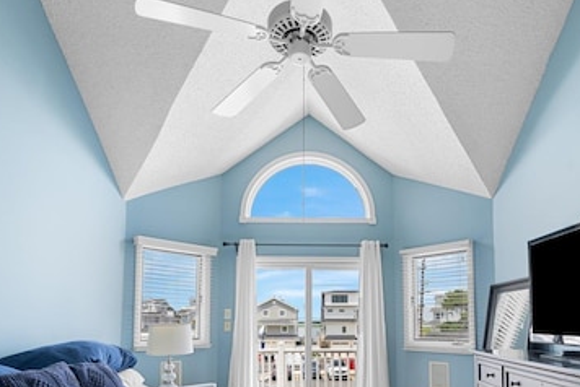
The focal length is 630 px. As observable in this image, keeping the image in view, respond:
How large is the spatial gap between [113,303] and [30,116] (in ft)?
6.87

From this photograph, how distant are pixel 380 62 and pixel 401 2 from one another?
69cm

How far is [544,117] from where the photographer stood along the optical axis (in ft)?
13.0

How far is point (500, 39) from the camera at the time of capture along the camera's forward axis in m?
3.77

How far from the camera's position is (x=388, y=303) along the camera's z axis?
642cm

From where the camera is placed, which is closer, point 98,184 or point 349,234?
point 98,184

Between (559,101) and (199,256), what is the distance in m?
3.86

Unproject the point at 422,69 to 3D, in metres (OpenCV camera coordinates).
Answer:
(0.85, -0.80, 4.03)

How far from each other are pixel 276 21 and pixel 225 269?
4258 mm

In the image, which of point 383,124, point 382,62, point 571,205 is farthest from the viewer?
point 383,124

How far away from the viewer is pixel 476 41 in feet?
12.4

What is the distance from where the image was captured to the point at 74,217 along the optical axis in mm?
4279

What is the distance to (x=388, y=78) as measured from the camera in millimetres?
4475

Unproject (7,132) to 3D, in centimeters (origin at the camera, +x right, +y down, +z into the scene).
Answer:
(-153, -33, 336)

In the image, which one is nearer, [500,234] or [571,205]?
[571,205]

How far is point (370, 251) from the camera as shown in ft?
20.9

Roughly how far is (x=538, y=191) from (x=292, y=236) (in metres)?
2.99

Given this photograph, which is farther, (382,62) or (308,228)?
(308,228)

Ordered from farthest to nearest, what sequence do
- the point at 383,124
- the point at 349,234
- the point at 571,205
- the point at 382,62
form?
the point at 349,234
the point at 383,124
the point at 382,62
the point at 571,205

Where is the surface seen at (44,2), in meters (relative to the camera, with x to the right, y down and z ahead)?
(-1.52, -1.19, 3.84)

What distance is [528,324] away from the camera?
4.28 meters

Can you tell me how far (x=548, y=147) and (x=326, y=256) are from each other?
308 centimetres

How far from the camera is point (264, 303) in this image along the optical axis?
6641mm
